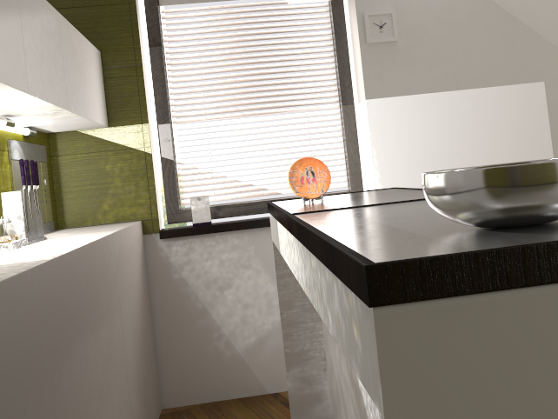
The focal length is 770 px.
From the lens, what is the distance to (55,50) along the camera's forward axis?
127 inches

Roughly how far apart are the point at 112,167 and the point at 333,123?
4.38ft

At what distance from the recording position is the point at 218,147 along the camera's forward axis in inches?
184

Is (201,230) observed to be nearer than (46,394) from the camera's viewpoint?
No

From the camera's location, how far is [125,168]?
14.7 ft

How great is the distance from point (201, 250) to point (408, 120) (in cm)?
142

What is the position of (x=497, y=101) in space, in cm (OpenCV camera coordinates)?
(130, -64, 447)

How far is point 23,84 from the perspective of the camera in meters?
2.69

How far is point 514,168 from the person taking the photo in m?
1.15

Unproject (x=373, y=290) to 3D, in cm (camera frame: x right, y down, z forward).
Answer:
(12, 10, 96)

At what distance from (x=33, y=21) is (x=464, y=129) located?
255 cm

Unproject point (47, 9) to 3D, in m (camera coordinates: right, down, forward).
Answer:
(-0.93, -0.81, 3.16)

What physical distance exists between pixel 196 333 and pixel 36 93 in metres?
2.07

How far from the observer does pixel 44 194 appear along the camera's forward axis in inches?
165

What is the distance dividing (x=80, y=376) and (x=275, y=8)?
285cm

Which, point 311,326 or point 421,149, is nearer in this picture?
point 311,326

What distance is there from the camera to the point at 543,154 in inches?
177

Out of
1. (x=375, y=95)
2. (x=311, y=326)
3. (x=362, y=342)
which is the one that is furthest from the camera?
(x=375, y=95)

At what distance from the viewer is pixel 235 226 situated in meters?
4.47

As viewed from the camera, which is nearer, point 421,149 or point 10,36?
point 10,36

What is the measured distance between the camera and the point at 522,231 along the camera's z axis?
3.88 ft

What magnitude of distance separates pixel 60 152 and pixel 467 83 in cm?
238

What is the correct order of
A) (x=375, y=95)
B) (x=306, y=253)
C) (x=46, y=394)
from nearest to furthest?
1. (x=306, y=253)
2. (x=46, y=394)
3. (x=375, y=95)
